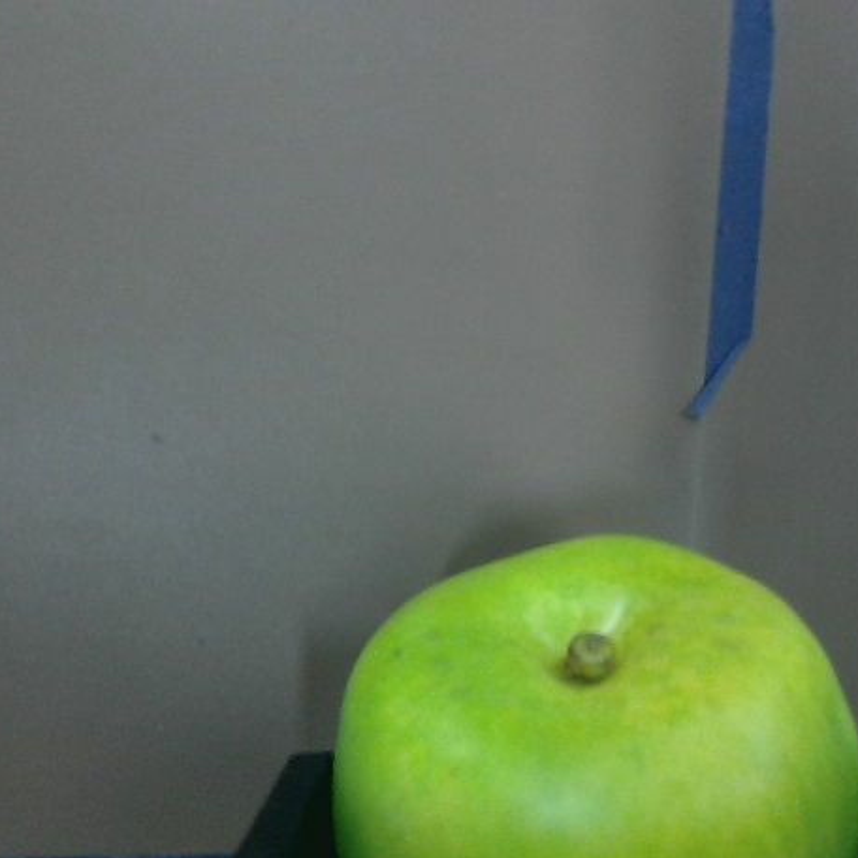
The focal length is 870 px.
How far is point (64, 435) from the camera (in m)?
0.17
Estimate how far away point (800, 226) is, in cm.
18.9
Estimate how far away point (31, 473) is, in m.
0.17
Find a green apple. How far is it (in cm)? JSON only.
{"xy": [597, 719], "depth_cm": 12.4}
